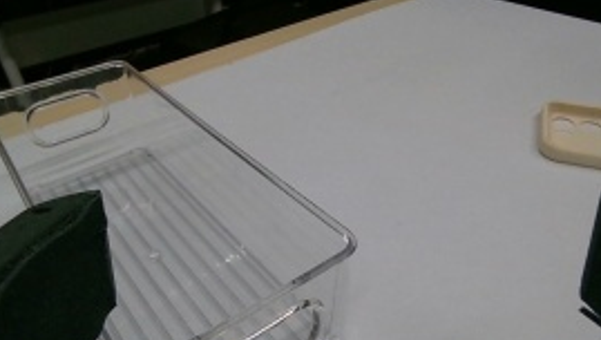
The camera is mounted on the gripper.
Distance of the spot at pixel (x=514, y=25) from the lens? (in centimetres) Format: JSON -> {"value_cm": 60.0}
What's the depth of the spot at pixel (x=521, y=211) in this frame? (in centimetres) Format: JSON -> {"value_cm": 31.4}
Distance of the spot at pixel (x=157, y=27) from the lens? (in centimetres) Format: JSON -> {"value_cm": 183.5}
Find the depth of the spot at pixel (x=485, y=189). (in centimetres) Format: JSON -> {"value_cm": 33.5}
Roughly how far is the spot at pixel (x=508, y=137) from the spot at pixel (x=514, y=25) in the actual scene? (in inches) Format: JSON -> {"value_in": 10.9}
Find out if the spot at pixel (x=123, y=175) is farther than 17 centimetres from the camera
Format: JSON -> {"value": true}
